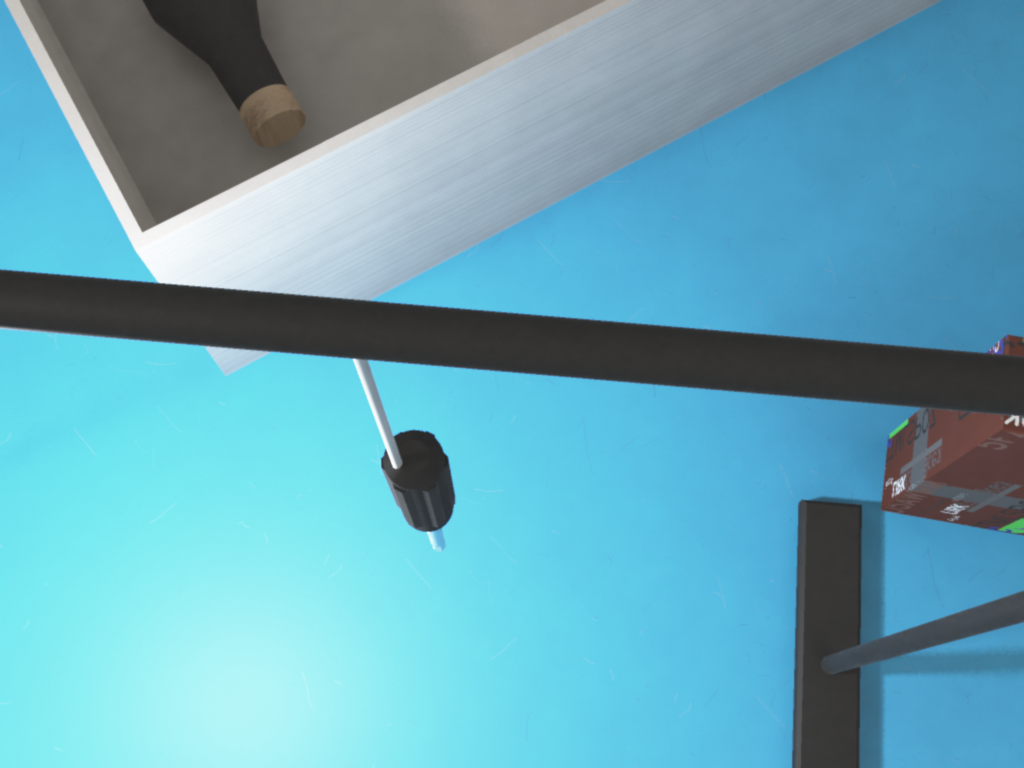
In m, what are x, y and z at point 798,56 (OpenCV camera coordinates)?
(0.155, -0.177, 0.692)

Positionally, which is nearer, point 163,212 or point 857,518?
point 857,518

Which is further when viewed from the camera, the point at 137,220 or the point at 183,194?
the point at 183,194

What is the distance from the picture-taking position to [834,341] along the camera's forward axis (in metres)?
0.185

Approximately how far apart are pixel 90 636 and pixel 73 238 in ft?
0.698

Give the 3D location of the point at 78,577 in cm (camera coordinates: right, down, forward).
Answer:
(-21.5, 9.6, 63.5)

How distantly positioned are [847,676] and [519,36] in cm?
38.6

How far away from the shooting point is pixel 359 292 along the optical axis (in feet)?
2.167

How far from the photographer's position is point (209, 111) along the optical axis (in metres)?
0.706

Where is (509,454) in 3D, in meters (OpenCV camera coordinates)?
(-0.001, 0.036, 0.654)

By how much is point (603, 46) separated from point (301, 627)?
0.311 metres

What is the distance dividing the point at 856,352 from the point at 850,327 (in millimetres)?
510

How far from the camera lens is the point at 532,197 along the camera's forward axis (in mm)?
670

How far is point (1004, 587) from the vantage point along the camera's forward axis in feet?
2.089

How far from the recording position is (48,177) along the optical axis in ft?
2.286

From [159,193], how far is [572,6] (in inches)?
9.98

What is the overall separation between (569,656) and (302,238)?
239mm

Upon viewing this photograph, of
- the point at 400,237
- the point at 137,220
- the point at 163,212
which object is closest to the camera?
the point at 137,220

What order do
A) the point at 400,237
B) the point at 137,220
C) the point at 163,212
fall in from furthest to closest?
the point at 163,212 → the point at 400,237 → the point at 137,220

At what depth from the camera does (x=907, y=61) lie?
2.364ft

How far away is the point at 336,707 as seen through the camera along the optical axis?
618 mm

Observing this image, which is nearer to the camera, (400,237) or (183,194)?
(400,237)

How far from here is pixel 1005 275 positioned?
68.4cm
